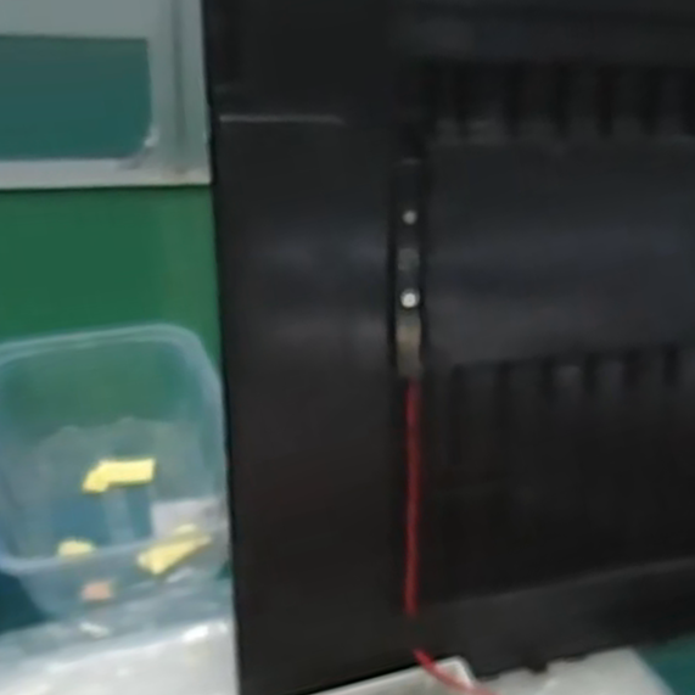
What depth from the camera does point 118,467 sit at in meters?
0.472

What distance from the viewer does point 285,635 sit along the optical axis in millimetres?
340

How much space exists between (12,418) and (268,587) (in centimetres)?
20.9

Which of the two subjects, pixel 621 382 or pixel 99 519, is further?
pixel 99 519

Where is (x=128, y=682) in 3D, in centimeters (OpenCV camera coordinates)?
(-8.4, 12.9, 36.3)

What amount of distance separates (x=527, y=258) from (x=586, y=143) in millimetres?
47

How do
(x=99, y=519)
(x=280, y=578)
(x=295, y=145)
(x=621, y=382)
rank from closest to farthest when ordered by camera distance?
(x=295, y=145) → (x=280, y=578) → (x=621, y=382) → (x=99, y=519)

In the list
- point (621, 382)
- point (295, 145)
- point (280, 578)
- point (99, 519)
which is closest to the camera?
point (295, 145)

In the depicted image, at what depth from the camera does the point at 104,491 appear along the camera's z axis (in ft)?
1.525

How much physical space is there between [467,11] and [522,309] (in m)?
0.105

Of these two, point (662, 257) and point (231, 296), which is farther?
point (662, 257)

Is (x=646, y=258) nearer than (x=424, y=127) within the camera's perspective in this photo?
No

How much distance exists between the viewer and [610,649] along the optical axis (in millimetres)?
392

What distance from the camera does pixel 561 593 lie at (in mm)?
377

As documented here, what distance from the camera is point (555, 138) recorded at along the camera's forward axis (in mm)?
333

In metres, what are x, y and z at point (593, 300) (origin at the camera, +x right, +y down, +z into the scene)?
(0.095, -0.018, 0.353)

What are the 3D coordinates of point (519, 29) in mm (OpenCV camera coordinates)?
(58, -107, 316)

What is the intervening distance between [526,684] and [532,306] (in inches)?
6.18

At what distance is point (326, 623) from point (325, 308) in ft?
0.388

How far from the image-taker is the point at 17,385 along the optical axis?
1.583 feet

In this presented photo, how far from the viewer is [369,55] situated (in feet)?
0.979

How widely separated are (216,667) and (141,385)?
18.4 cm

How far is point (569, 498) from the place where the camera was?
14.67 inches
